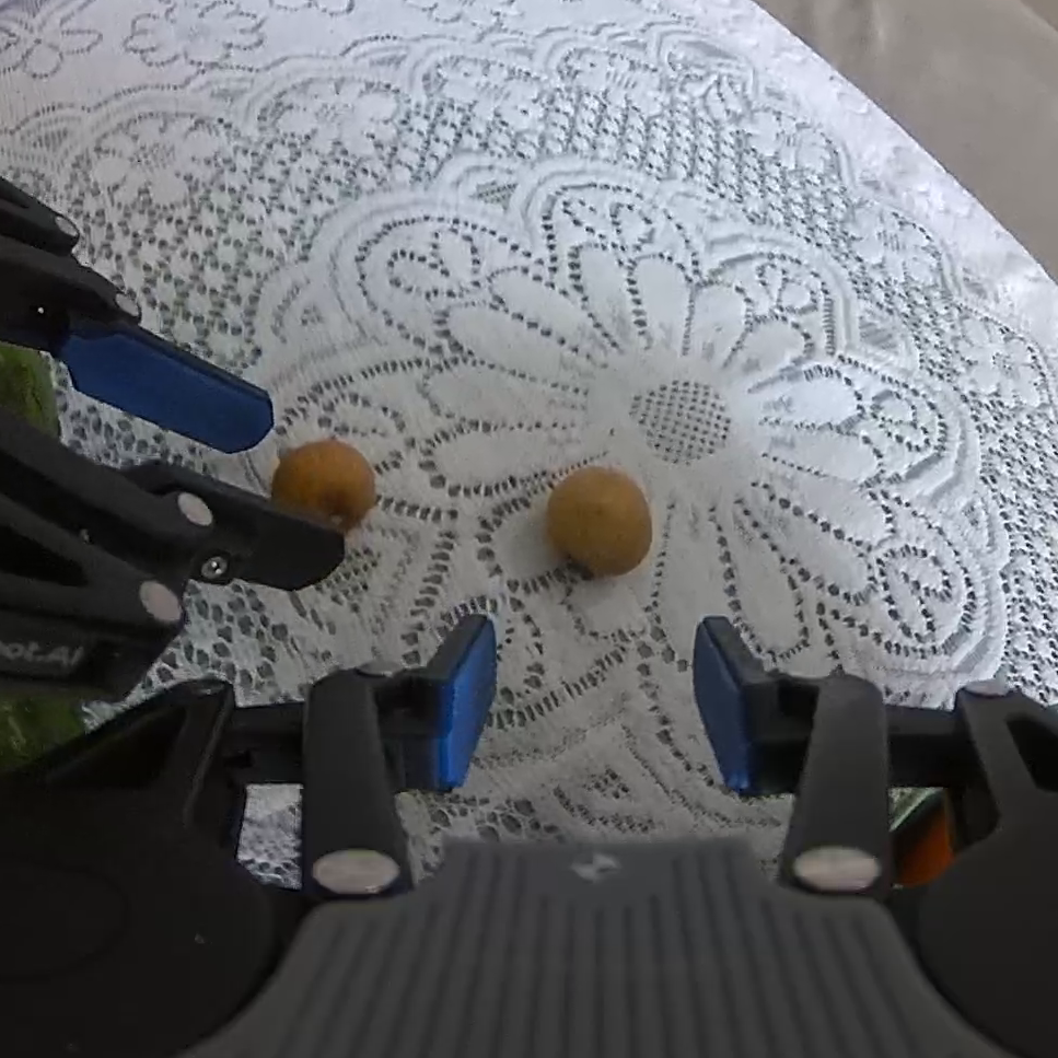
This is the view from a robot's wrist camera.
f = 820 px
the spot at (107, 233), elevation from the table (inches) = 0
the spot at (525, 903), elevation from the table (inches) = 5
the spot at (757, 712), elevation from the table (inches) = 4
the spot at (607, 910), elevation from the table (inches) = 5
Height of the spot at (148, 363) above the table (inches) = 2
